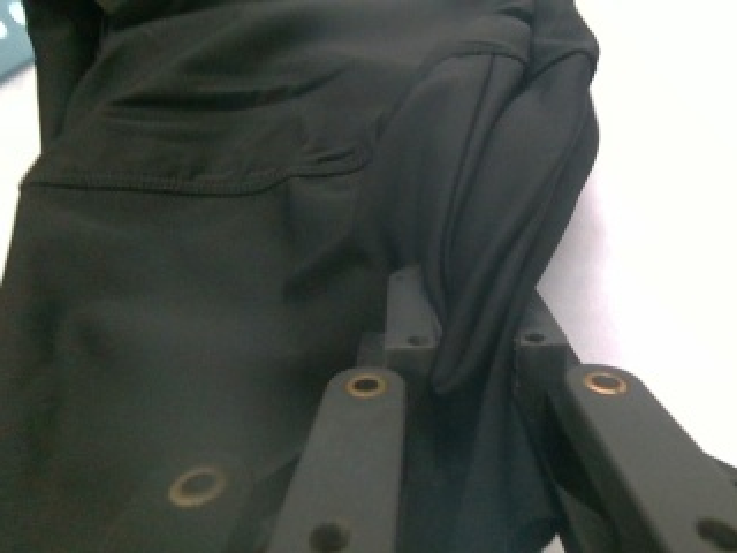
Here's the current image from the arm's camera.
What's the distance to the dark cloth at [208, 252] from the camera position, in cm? 16.3 cm
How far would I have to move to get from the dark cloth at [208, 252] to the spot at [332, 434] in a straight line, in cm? 11.3 cm
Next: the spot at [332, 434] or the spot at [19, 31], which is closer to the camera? the spot at [332, 434]
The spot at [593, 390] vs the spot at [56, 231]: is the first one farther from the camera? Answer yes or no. no
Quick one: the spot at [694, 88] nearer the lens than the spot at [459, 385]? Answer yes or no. no
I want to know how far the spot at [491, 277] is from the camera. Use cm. 8.9 cm
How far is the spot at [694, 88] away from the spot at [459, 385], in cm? 16.0 cm
